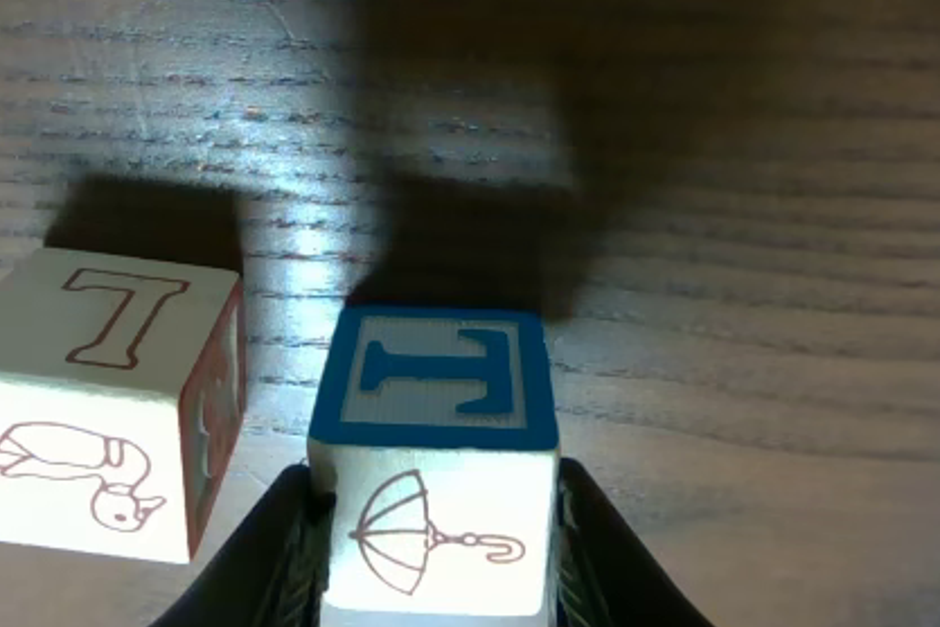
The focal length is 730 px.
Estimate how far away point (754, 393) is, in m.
0.114
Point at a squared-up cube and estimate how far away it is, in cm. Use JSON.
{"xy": [84, 386], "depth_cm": 8.5}
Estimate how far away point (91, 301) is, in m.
0.099
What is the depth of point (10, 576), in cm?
14.8
